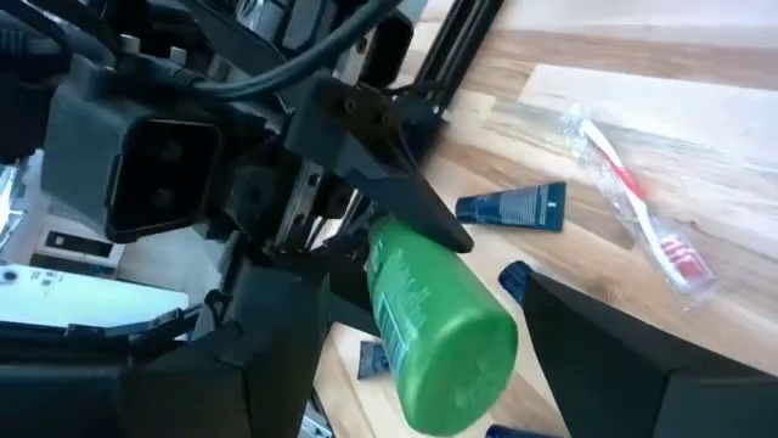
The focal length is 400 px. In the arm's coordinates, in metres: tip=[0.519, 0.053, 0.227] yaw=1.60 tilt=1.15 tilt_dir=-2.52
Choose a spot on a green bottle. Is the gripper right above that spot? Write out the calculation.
Green bottle: at (450, 335)
Spot straight below the gripper: (427, 288)
Offset right in the image ≈ 0.011 m
Offset up in the image ≈ -0.015 m
Image right, in the arm's axes = (cos(yaw), sin(yaw)) = (cos(1.60), sin(1.60)) = (-0.029, 1.000)
Image up, in the arm's axes = (-sin(yaw), cos(yaw)) = (-1.000, -0.029)
Move = offset right * image right + offset up * image up = 0.011 * (-0.029, 1.000) + (-0.015) * (-1.000, -0.029) = (0.015, 0.011) m
Target = tip + move = (0.519, 0.053) + (0.015, 0.011) = (0.534, 0.064) m
Distance to move = sqrt(0.015^2 + 0.011^2) = 0.019 m
Lined up (within 0.02 m)? 0.019 < 0.02, so yes
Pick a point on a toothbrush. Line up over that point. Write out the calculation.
Toothbrush: at (682, 263)
Spot straight below the gripper: (427, 288)
Offset right in the image ≈ 0.007 m
Offset up in the image ≈ 0.066 m
Image right, in the arm's axes = (cos(yaw), sin(yaw)) = (cos(1.60), sin(1.60)) = (-0.029, 1.000)
Image up, in the arm's axes = (-sin(yaw), cos(yaw)) = (-1.000, -0.029)
Move = offset right * image right + offset up * image up = 0.007 * (-0.029, 1.000) + 0.066 * (-1.000, -0.029) = (-0.066, 0.005) m
Target = tip + move = (0.519, 0.053) + (-0.066, 0.005) = (0.453, 0.058) m
Distance to move = sqrt((-0.066)^2 + 0.005^2) = 0.066 m
Lined up to begin with (within 0.02 m)? 0.066 >= 0.02, so no
